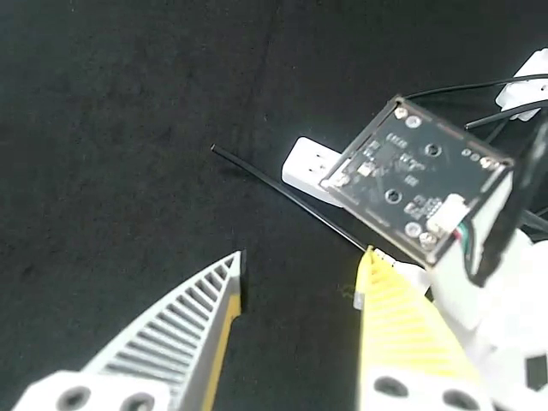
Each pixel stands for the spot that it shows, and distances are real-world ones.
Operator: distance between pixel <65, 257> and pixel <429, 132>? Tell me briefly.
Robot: Around 23cm.
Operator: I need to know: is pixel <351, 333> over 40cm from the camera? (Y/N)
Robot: N
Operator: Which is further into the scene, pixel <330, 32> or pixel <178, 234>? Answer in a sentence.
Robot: I think pixel <330, 32>.
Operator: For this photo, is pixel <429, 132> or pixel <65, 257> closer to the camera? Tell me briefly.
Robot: Going with pixel <429, 132>.
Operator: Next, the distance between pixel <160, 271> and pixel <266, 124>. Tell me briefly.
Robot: ~13cm
